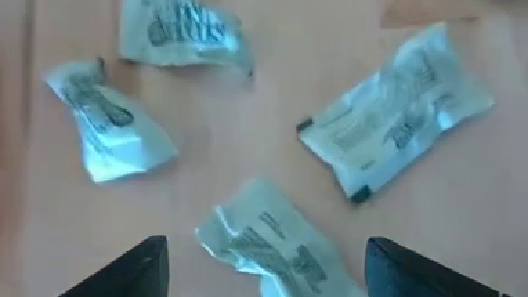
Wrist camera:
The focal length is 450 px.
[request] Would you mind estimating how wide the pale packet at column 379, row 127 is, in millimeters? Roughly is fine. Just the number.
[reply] 29
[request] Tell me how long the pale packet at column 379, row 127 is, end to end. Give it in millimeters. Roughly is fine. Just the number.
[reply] 55
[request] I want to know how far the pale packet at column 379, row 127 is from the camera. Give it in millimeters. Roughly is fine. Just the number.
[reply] 143
